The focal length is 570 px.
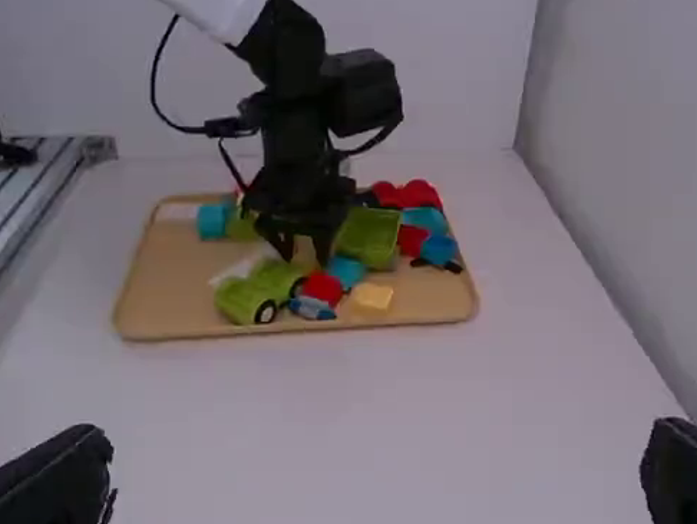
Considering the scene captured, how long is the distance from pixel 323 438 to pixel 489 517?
145 millimetres

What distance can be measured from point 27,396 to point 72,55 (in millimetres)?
491

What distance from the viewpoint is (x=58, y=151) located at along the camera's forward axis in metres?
0.813

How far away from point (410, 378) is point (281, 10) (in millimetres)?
332

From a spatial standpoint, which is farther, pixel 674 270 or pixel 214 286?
pixel 214 286

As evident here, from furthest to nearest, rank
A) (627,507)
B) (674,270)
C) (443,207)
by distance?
(443,207) → (674,270) → (627,507)

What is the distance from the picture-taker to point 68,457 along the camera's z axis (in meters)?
0.086

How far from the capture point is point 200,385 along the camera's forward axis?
0.522 m

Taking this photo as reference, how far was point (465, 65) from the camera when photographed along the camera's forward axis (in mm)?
812

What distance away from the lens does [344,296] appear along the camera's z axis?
603 mm

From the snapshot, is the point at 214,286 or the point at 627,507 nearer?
the point at 627,507

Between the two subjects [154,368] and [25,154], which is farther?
[25,154]

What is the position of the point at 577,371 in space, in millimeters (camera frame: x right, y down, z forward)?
(219, 105, 531)

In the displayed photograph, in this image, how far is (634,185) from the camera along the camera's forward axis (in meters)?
0.589

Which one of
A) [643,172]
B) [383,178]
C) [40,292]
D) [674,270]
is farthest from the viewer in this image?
[383,178]

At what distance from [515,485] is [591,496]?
0.193 ft

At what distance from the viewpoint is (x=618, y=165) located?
619 mm

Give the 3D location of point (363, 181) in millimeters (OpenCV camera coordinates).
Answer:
(22, -117, 816)

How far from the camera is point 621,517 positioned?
0.418 metres

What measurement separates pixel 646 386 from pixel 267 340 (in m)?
0.365

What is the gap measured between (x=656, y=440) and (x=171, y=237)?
2.191 feet

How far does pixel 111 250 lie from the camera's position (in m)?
0.684

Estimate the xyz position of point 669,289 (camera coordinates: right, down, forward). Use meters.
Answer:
(0.318, 0.027, 0.542)
